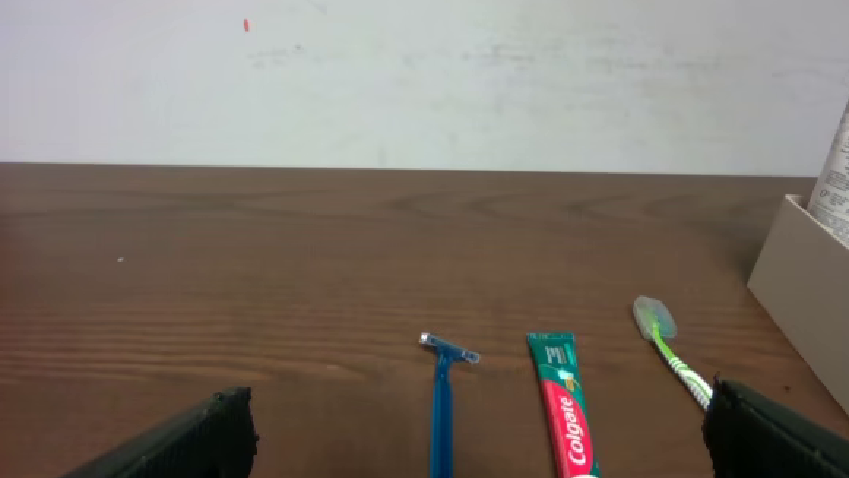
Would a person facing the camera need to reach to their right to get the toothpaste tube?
No.
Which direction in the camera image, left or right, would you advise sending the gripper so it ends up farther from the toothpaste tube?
Left.
